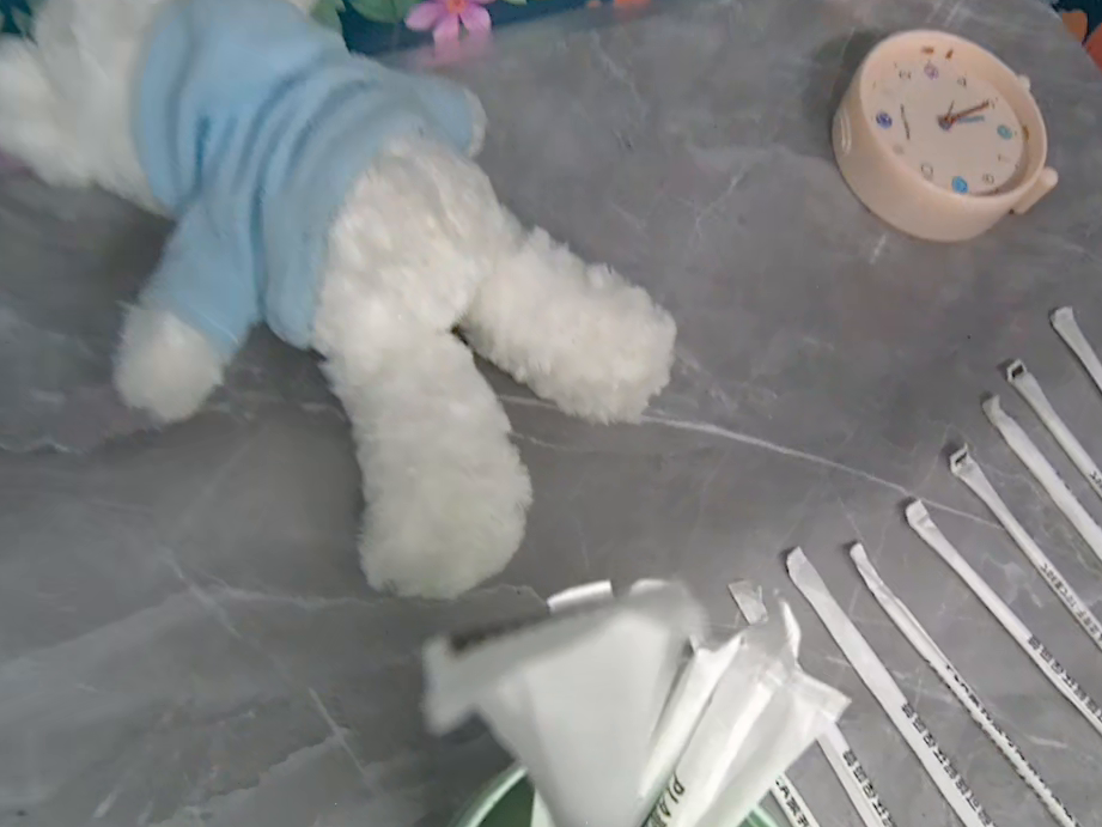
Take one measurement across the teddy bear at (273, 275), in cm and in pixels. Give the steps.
Actual span: about 19.6 cm
Opposite edges: (146, 412), (453, 83)
Span in the image = sqrt((453 - 146)^2 + (412 - 83)^2) = 450 px
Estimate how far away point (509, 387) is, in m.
0.409
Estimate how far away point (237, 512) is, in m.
0.360
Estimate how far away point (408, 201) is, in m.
0.313
